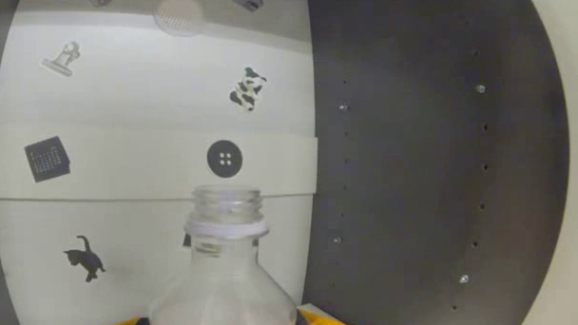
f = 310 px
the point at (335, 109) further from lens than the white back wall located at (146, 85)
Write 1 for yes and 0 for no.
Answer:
1
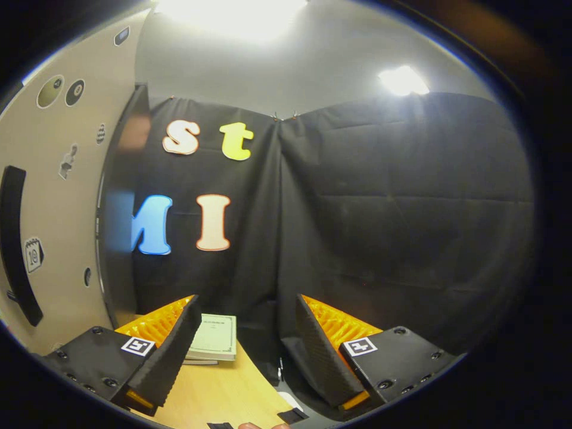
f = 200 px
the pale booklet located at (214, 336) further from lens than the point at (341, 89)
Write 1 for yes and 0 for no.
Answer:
0
